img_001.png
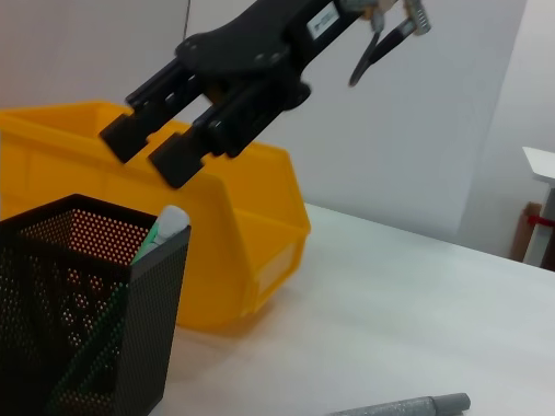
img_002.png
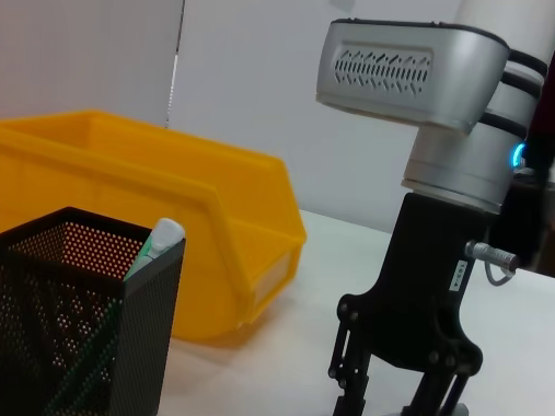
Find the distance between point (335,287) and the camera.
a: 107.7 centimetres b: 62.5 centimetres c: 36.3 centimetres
b
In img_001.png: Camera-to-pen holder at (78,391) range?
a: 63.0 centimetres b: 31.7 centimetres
b
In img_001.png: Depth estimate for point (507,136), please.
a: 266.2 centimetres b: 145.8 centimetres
a
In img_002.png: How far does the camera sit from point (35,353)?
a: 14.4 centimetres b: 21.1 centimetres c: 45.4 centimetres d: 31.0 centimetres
d
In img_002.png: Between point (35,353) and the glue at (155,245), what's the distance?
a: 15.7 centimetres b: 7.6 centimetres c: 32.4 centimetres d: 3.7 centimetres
b
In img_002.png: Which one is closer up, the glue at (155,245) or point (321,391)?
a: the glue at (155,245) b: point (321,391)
a
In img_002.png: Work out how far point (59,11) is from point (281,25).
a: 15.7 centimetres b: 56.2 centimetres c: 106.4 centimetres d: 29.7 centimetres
d
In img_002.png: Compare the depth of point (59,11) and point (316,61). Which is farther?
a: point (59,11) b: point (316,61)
b
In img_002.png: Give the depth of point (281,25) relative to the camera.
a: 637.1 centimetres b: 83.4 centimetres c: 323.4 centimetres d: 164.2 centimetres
b
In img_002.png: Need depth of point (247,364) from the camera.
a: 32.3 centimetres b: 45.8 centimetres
b
